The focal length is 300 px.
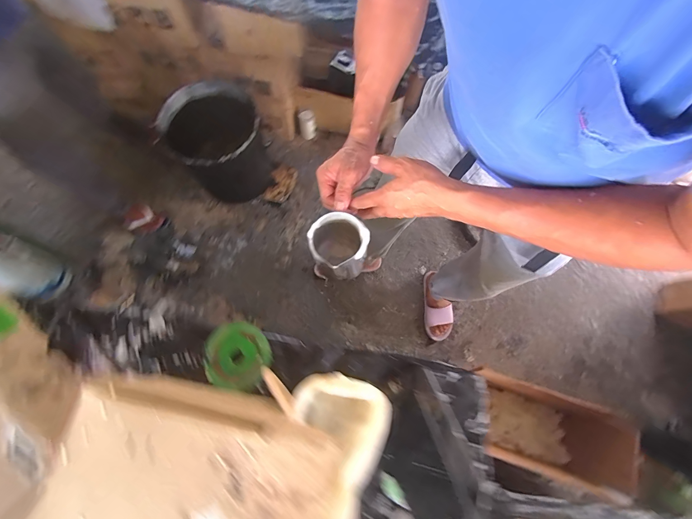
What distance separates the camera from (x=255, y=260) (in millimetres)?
1230

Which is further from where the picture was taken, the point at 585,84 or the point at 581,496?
the point at 581,496

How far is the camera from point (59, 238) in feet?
4.08

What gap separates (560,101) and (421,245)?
1060mm

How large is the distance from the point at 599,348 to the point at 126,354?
149.9 centimetres

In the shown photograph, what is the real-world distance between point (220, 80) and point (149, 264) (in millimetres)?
750

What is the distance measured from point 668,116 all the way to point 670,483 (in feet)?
4.83

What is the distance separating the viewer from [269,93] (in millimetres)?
1167

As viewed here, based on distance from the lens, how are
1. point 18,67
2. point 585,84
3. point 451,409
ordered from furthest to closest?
point 18,67
point 451,409
point 585,84

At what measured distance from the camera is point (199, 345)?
0.45 m

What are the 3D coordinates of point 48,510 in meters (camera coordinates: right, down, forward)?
(-0.273, 0.230, 0.273)

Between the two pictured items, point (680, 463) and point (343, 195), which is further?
point (680, 463)

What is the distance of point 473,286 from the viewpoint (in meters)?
0.74

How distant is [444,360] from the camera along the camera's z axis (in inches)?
45.54

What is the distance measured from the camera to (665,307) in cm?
116.4

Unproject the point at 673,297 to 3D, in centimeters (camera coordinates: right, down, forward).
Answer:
(122.1, 14.4, 115.8)

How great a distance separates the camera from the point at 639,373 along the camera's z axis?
3.696 ft

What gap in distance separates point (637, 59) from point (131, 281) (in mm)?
1409

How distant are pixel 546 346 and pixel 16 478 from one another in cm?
141.5

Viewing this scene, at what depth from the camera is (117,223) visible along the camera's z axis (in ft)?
3.96

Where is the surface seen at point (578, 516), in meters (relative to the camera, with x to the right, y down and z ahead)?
(0.333, 0.370, 0.441)

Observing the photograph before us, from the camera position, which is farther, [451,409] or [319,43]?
[319,43]

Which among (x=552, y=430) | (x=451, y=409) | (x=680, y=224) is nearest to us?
(x=680, y=224)
